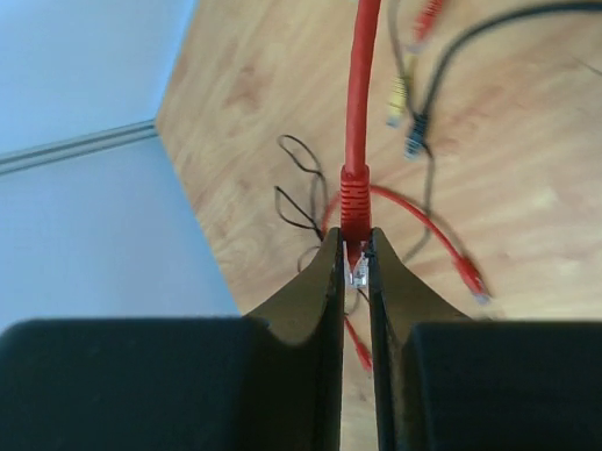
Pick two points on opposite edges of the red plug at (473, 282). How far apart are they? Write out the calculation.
Physical size ≈ 4.5 cm
Edge pixels: (460, 257), (485, 303)
Size in the image = √((485 - 460)² + (303 - 257)²) = 52 px
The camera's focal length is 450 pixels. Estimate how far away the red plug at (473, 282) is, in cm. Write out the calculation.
Distance = focal length × physical size / size in the image = 450 × 4.5 / 52 = 38.9 cm
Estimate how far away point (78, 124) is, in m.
0.82
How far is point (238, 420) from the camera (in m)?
0.03
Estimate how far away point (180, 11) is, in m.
0.64
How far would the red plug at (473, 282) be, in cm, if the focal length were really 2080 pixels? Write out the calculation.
Distance = focal length × physical size / size in the image = 2080 × 4.5 / 52 = 180.0 cm
